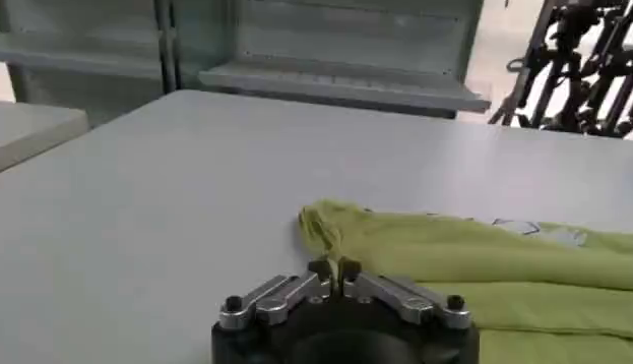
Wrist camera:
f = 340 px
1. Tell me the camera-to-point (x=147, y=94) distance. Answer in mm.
1427
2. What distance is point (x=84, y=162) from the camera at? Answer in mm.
327
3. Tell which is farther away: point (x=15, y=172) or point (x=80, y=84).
point (x=80, y=84)
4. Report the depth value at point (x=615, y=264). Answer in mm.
233
